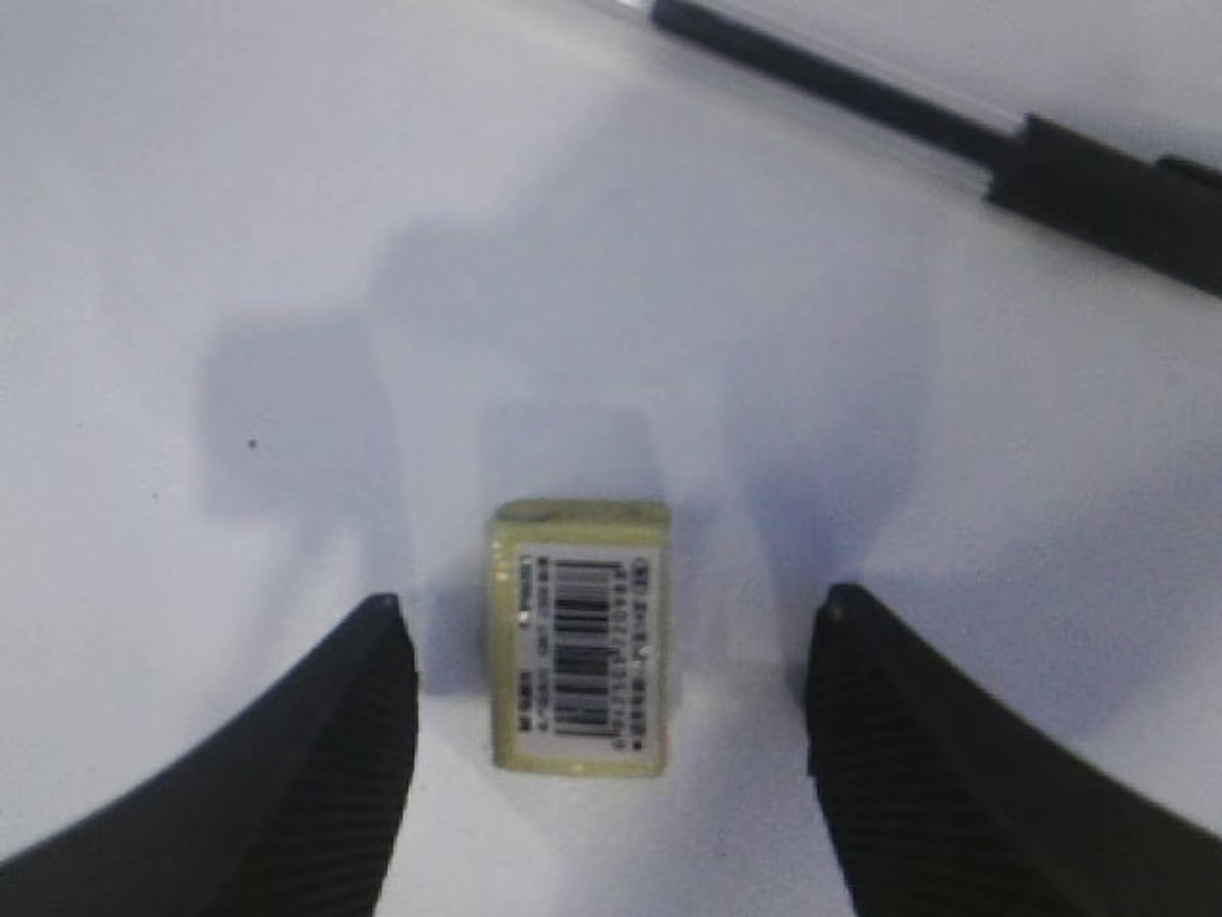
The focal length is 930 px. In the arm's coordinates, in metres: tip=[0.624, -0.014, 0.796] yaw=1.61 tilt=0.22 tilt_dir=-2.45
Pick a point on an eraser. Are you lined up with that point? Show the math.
Eraser: at (579, 658)
Going straight down, the gripper lands at: (605, 619)
Error right in the picture ≈ -0.003 m
Error up in the picture ≈ -0.001 m
Picture right, in the arm's axes = (cos(yaw), sin(yaw)) = (cos(1.61), sin(1.61)) = (-0.039, 0.999)
Picture up, in the arm's axes = (-sin(yaw), cos(yaw)) = (-0.999, -0.039)
Move = error right × picture right + error up × picture up = -0.003 × (-0.039, 0.999) + (-0.001) × (-0.999, -0.039) = (0.001, -0.003) m
Goal = tip + move = (0.624, -0.014) + (0.001, -0.003) = (0.625, -0.017) m
Length of the move = √(0.001² + (-0.003)²) = 0.003 m
Lined up (within 0.02 m)? 0.003 < 0.02, so yes
